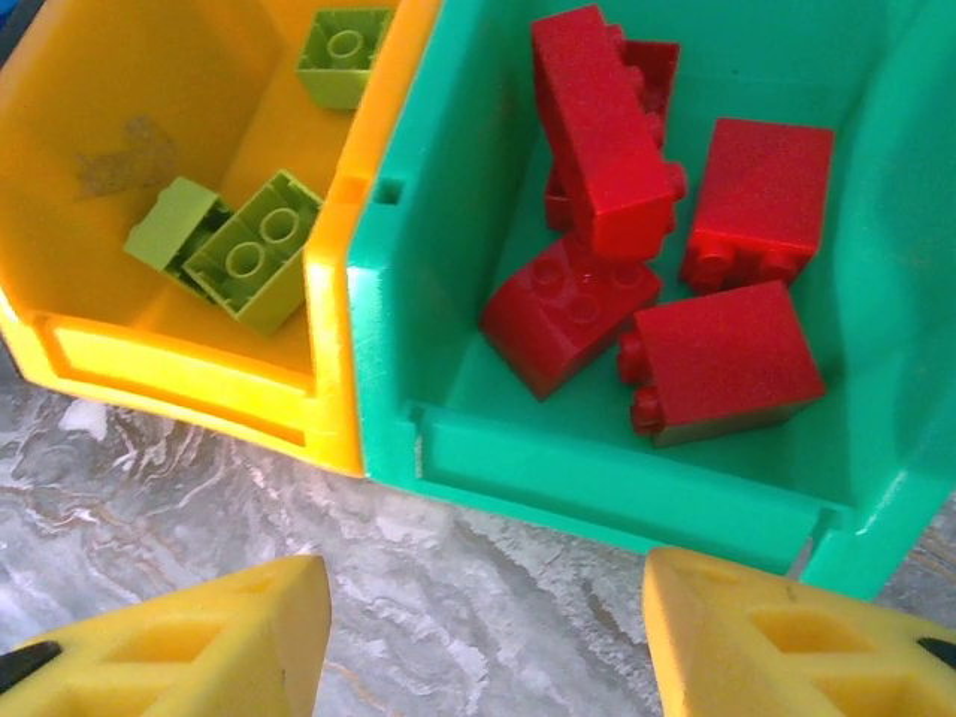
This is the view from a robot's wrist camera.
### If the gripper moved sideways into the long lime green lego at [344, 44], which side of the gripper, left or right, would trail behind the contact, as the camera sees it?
right

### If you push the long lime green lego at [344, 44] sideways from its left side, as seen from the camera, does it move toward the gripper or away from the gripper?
toward the gripper

